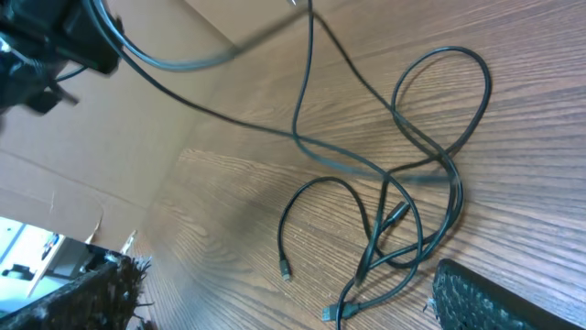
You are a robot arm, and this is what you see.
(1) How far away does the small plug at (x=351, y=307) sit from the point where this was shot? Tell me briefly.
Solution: 29.0 centimetres.
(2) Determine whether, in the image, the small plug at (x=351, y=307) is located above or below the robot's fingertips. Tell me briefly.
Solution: The small plug at (x=351, y=307) appears below the robot's fingertips in the image.
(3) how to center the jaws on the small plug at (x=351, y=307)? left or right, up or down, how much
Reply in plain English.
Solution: Needs 5.8 centimetres to the right and 17.7 centimetres down to point at the small plug at (x=351, y=307).
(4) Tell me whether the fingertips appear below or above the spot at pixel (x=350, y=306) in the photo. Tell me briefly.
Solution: The fingertips appear above the spot at pixel (x=350, y=306) in the photo.
